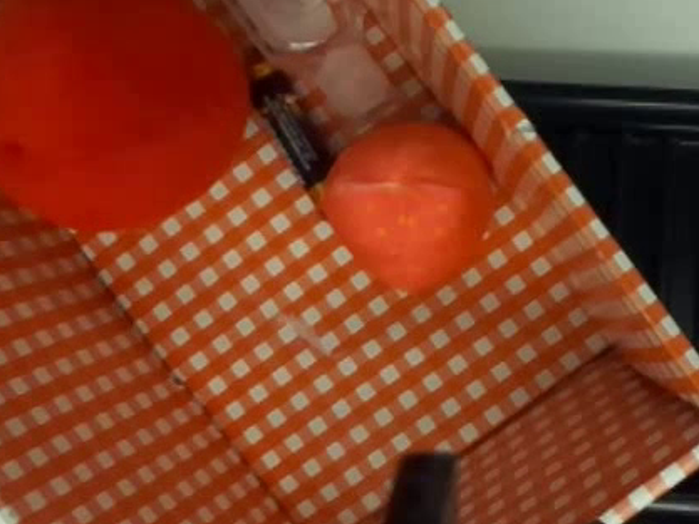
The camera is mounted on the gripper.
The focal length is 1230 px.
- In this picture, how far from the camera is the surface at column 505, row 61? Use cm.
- 44.3 centimetres
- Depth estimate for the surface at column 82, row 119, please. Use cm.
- 36.2 centimetres
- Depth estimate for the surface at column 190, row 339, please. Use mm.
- 439 millimetres
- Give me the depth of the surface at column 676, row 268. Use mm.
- 428 millimetres
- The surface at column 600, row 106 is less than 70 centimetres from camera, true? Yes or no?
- yes
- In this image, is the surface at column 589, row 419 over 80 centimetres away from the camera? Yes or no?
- no
